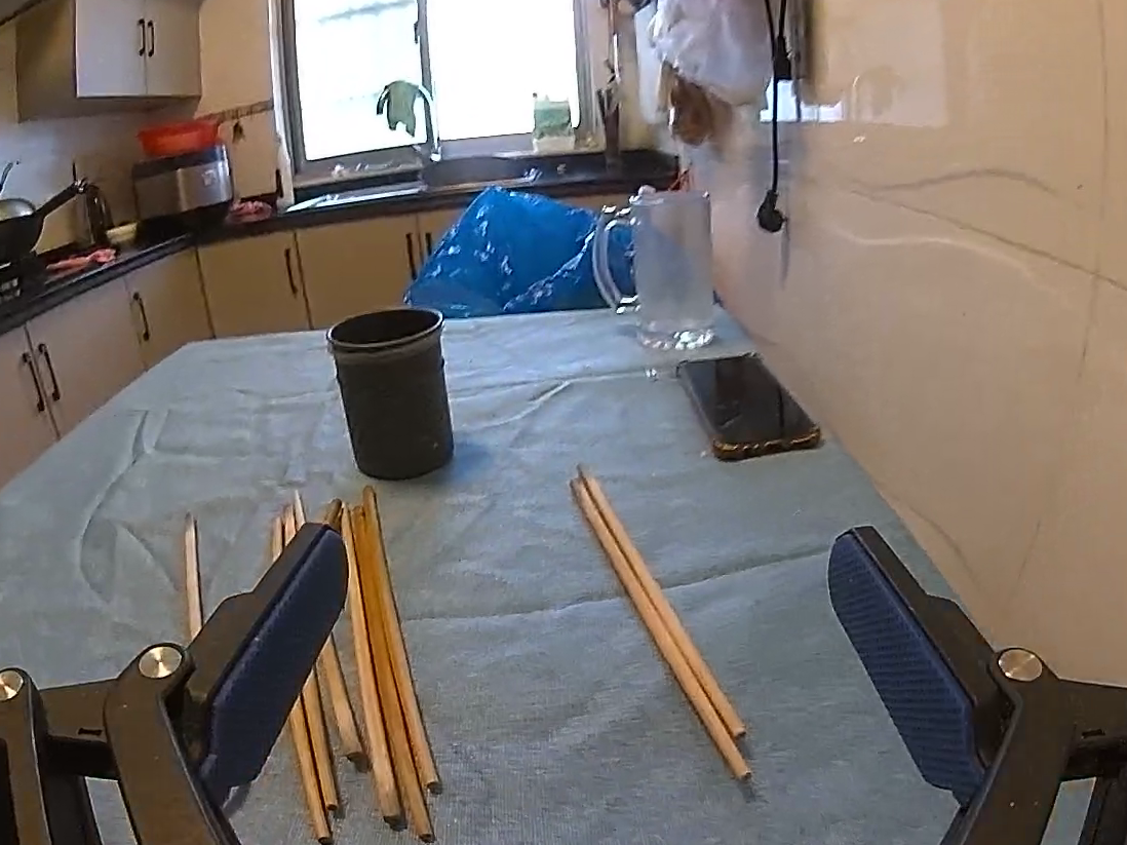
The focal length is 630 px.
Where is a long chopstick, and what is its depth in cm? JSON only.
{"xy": [373, 514], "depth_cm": 37.2}
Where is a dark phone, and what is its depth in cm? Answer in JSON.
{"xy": [749, 418], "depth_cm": 46.2}
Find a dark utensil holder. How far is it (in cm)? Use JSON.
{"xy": [390, 361], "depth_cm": 39.2}
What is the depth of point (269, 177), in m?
2.076
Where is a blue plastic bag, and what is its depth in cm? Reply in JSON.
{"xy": [521, 251], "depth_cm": 102.3}
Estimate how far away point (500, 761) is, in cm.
20.9
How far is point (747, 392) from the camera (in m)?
0.504
